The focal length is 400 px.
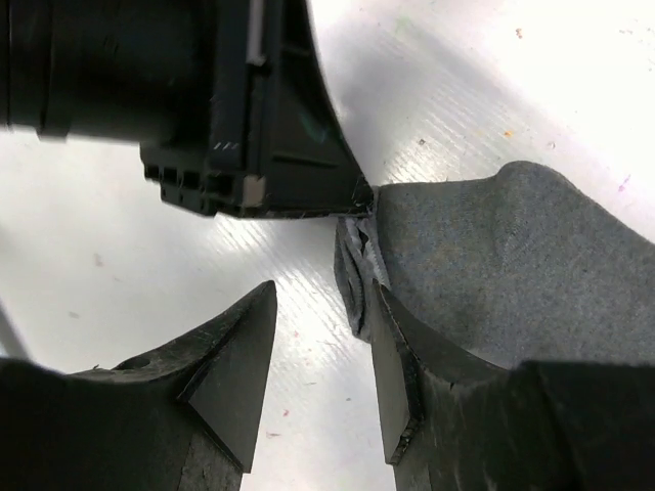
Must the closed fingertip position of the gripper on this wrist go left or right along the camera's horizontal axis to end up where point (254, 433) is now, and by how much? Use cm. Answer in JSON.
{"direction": "left", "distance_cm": 1.8}

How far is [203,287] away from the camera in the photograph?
0.804 feet

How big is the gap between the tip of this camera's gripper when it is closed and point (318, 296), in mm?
75

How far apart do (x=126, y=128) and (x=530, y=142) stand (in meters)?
0.183

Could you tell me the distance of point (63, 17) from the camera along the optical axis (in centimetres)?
9.7

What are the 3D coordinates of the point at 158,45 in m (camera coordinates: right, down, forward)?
(-0.050, -0.055, 0.111)

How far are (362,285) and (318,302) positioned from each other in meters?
0.029

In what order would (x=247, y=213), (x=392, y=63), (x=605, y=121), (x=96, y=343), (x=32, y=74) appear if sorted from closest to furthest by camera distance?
(x=32, y=74) → (x=247, y=213) → (x=605, y=121) → (x=392, y=63) → (x=96, y=343)

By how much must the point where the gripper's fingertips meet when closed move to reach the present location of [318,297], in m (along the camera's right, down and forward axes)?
(-0.004, 0.011, 0.074)

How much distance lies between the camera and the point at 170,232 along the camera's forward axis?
0.257 meters

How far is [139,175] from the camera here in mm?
271

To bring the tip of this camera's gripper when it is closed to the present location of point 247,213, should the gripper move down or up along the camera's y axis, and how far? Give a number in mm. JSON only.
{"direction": "up", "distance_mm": 29}

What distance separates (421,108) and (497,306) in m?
0.113

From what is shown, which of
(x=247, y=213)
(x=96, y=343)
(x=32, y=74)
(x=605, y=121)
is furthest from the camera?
(x=96, y=343)

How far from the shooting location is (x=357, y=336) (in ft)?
0.698

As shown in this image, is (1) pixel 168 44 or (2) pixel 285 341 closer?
(1) pixel 168 44

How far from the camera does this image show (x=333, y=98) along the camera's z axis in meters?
0.238

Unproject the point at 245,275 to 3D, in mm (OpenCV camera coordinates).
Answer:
(-54, 19, 238)

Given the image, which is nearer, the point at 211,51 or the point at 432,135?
the point at 211,51

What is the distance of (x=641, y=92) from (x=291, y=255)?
19.4cm

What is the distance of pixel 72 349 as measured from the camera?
0.878ft

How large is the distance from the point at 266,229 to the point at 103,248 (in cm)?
12.2

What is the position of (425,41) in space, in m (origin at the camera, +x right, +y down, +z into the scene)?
(0.051, -0.114, 0.226)

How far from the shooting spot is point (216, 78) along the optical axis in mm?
113

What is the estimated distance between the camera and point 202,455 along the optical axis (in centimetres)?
7.3

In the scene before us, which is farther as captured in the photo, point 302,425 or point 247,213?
point 302,425

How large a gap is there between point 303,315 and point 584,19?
21.3cm
